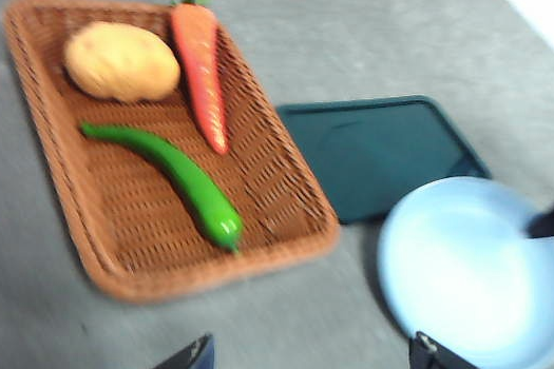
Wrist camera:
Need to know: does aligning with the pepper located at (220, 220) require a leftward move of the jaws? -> Yes.
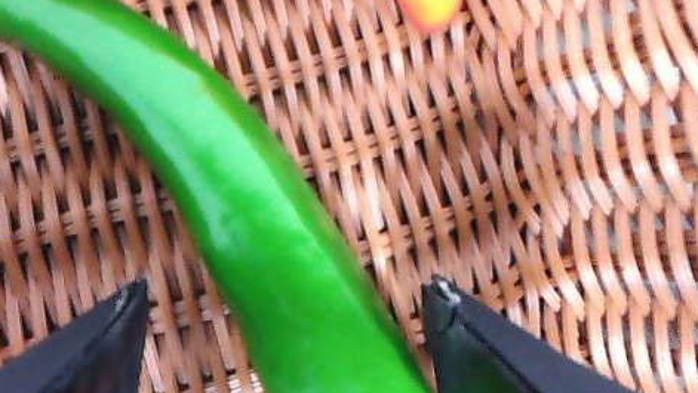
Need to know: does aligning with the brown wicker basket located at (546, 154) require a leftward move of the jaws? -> No.
